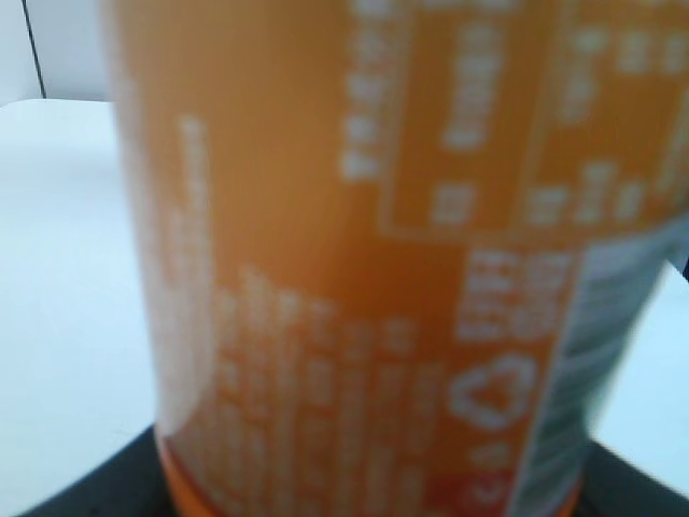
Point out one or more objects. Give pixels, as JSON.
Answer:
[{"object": "blurred orange label", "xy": [366, 248]}]

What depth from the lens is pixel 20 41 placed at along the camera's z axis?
60.4cm

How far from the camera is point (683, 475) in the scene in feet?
0.621

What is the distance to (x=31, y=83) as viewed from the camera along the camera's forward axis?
619 millimetres
